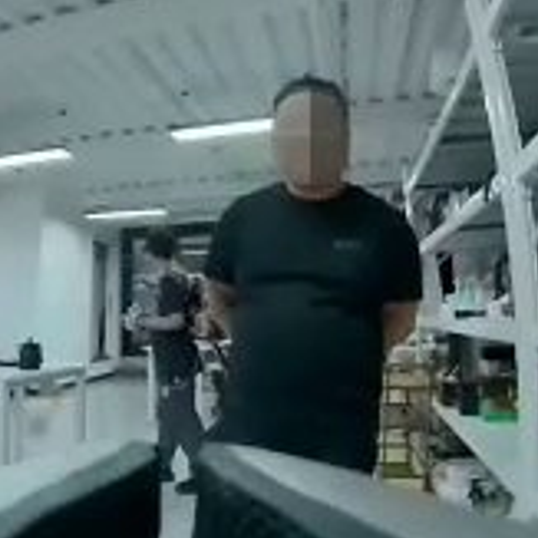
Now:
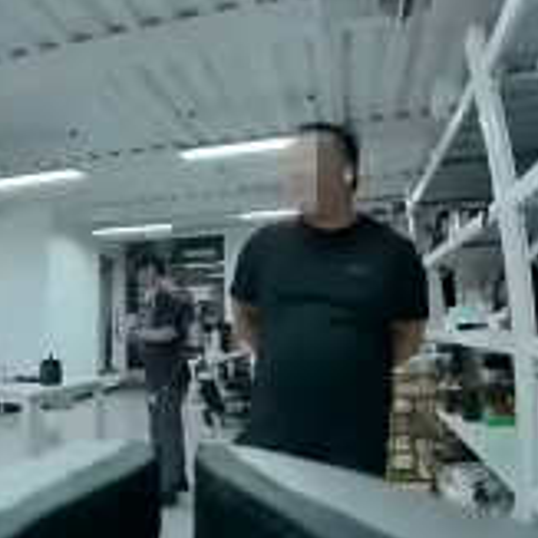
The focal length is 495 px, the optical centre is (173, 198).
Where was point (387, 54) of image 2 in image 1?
[386, 28]
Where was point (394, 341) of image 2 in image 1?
[385, 325]
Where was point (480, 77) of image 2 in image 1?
[482, 39]
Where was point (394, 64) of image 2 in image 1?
[393, 39]
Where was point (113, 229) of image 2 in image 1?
[108, 214]
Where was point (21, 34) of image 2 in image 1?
[4, 6]
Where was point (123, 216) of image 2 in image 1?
[118, 200]
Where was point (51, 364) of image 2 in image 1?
[30, 348]
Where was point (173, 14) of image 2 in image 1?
out of view
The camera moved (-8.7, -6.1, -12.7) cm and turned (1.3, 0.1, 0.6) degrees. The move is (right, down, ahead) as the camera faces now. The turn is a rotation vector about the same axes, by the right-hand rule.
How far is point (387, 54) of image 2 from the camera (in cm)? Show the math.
Same point in image 1: (386, 28)
Lens distortion: too large to triangulate
Estimated depth ≈ 335.6 cm
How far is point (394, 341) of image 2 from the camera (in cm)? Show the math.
Same point in image 1: (385, 325)
Lens distortion: too large to triangulate
Estimated depth ≈ 125.0 cm
